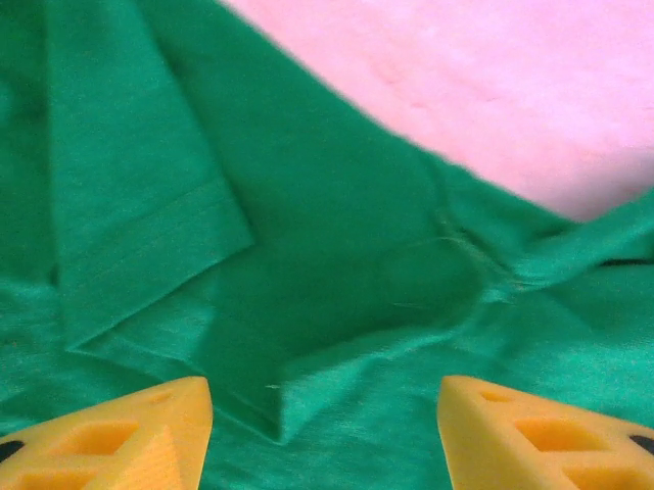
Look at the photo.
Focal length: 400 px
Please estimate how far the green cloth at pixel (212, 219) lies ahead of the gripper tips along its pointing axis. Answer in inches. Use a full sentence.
The along-axis distance from the fingertips to the green cloth at pixel (212, 219) works out to 1.9 inches.

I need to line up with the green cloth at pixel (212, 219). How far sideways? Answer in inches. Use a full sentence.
To be in line with the green cloth at pixel (212, 219), the fingertips should slide 1.4 inches to the left.

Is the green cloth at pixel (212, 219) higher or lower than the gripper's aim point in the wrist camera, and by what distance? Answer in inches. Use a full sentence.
In the end effector's frame, the green cloth at pixel (212, 219)'s up/down displacement from the approach line is 1.0 inches up.

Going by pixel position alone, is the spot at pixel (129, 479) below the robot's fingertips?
Yes.

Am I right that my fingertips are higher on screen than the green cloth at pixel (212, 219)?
No.

